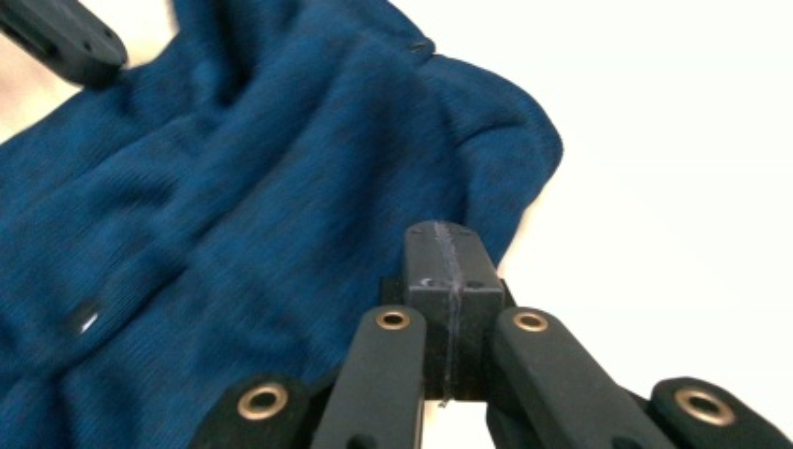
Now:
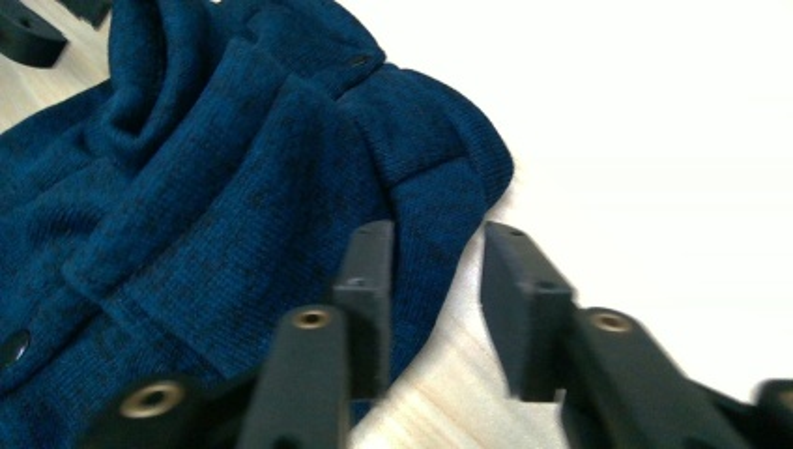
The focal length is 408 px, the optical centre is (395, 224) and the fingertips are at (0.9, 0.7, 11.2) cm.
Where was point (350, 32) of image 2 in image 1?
[400, 26]
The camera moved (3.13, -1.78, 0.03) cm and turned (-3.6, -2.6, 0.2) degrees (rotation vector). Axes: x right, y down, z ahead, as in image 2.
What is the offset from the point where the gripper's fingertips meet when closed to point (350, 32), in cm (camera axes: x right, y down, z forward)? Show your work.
In image 1: (400, 26)
Lens distortion: small
With the camera's turn undone = (400, 26) rotated by (3.6, 2.6, -0.2) degrees = (418, -7)
Shift in x = 418 - 350 = 68 px
Pixels from centre = 418 - 395 = 23 px
Depth = (focal length · move right - pixels from centre · move ahead) / shift = (408 · 3.13 - 23 · 0.03) / 68 = (1277.04 - 0.69) / 68 = 1276.35 / 68 = 18.8 cm
Right of the camera = (x - centre x) · depth / focal length = (350 - 395) · 18.8 / 408 = -2.1 cm
Down from the camera = (y - centre y) · depth / focal length = (32 - 224) · 18.8 / 408 = -8.8 cm
Offset = (right, down, depth) - fingertips = (-2.1, -8.8, 18.8) - (0.9, 0.7, 11.2) = (-3.0, -9.5, 7.6) cm
Between the fingers? no
